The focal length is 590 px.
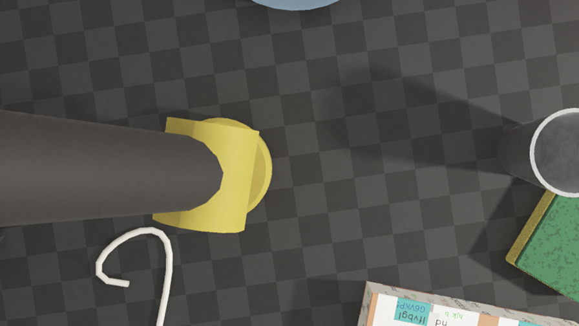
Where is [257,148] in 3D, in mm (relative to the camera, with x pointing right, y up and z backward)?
(-28, 13, -508)

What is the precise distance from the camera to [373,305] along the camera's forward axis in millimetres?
503

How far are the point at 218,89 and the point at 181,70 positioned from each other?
1.51 inches

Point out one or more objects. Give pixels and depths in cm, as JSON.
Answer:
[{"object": "cup", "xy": [548, 152], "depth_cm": 53.3}]

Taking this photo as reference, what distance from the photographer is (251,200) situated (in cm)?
51.0

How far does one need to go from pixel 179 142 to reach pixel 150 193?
0.161ft

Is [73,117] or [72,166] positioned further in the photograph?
[73,117]

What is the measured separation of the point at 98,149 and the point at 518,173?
0.35m

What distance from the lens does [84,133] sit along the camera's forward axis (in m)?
0.29

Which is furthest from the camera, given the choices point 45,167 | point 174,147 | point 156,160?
point 174,147

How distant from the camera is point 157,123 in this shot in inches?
21.41

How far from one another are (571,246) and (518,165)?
0.330ft

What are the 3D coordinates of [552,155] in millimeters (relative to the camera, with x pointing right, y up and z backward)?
(235, 7, -526)

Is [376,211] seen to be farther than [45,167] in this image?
Yes

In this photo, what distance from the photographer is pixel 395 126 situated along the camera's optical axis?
21.31 inches

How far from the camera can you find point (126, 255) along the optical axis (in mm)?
548

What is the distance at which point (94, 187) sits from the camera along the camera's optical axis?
289mm

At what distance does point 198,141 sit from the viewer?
15.59 inches
